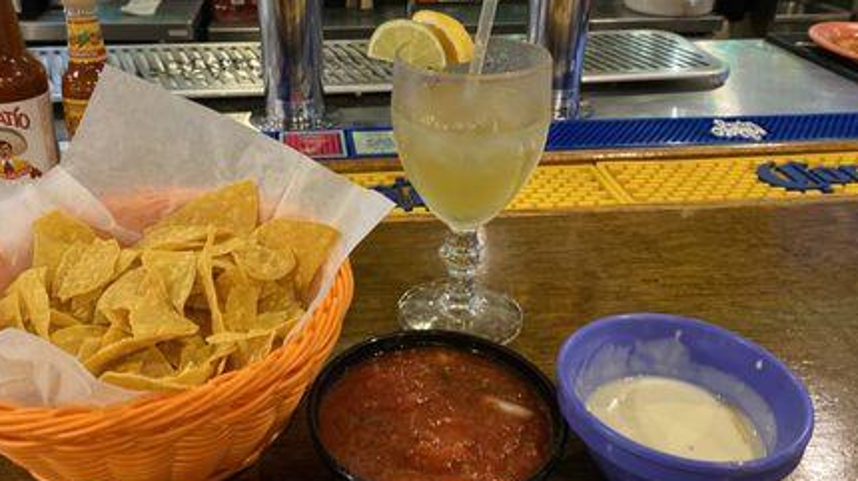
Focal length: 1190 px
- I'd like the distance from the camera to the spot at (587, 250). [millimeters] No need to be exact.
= 845
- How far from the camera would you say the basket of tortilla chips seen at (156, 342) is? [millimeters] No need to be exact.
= 603
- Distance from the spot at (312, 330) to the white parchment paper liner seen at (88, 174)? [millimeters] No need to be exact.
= 213
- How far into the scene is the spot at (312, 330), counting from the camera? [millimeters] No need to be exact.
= 584
